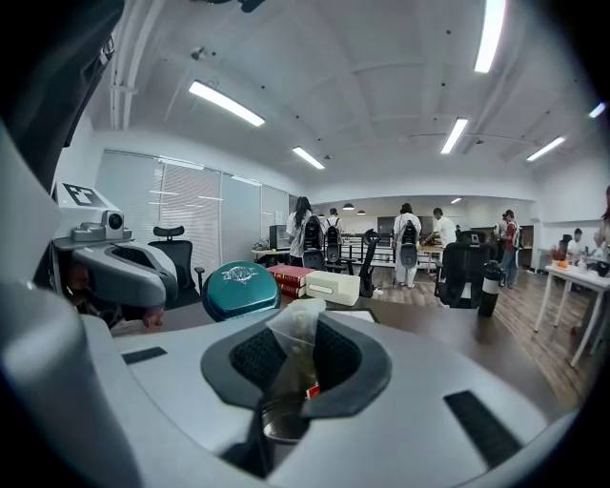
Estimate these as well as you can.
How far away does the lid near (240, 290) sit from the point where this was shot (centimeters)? 14.6
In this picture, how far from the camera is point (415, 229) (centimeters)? 212.2
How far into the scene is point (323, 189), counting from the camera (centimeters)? 509.5
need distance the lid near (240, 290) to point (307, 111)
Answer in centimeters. 382.8
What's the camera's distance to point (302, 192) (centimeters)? 521.5
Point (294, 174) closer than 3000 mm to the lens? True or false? false
